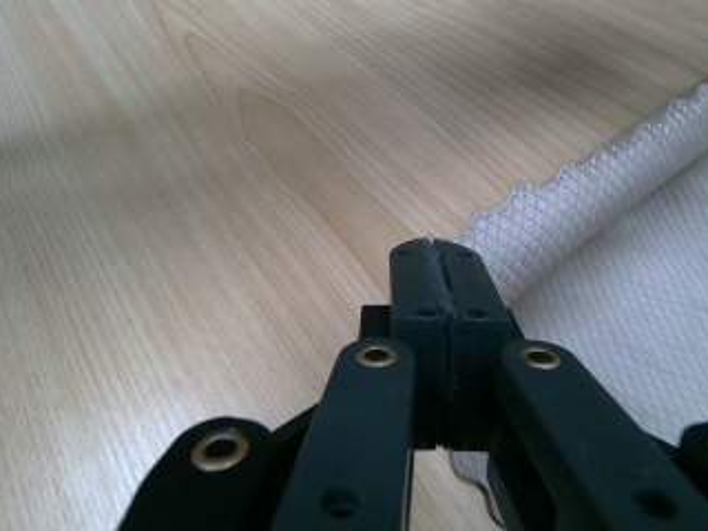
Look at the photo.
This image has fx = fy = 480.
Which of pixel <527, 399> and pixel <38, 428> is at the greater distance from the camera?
Pixel <38, 428> is the more distant one.

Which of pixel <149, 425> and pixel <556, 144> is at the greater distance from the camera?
Pixel <556, 144> is the more distant one.

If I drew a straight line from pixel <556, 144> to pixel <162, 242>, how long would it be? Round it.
15 cm or so.

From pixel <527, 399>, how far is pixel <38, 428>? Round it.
Somewhere around 13 cm.

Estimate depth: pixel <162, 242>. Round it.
The camera is 17 cm from pixel <162, 242>.

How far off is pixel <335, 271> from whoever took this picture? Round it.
The camera is 16 cm from pixel <335, 271>.

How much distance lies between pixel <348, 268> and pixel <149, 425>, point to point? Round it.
Around 7 cm.

